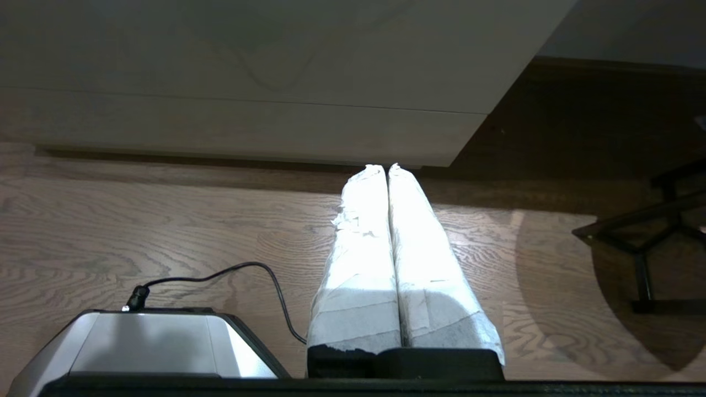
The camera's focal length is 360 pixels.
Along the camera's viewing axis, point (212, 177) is 35.7 in out.
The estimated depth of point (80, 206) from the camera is 34.6 in.
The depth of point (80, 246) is 33.4 in.
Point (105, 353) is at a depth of 22.1 in.
